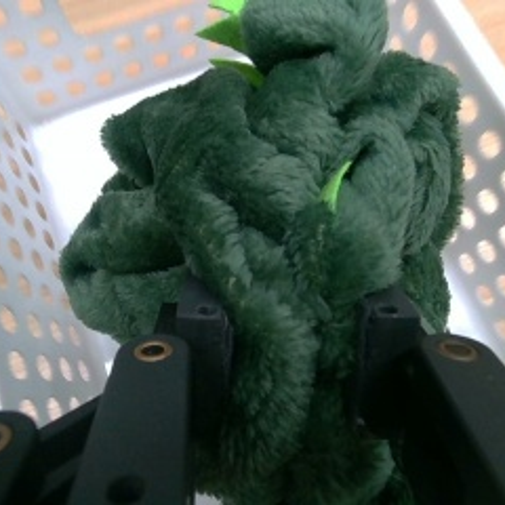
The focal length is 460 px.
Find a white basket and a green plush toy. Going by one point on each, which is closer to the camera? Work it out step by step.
White basket: pixel (26, 68), depth ≈ 19.3 cm
Green plush toy: pixel (283, 190), depth ≈ 7.4 cm
Compare the depths: 7.4 < 19.3
Closer: green plush toy
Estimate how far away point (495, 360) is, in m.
0.068
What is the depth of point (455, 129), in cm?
10.2
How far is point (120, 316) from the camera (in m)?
0.105
